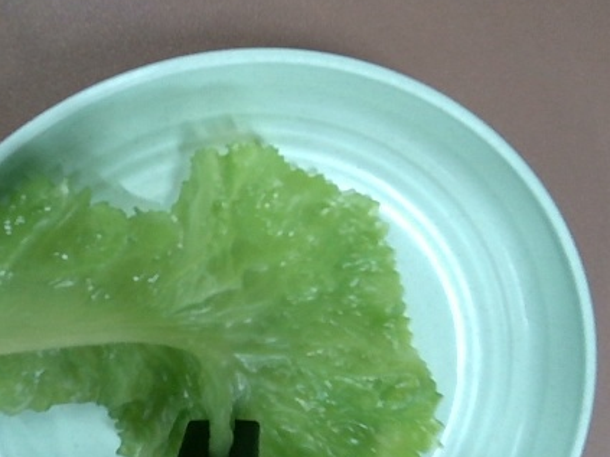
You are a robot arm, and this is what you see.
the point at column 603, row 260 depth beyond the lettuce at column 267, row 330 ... 0.056 m.
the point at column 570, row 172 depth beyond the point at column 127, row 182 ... 0.045 m.
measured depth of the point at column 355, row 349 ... 0.152 m.
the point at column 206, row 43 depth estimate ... 0.155 m.
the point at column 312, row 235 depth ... 0.152 m.
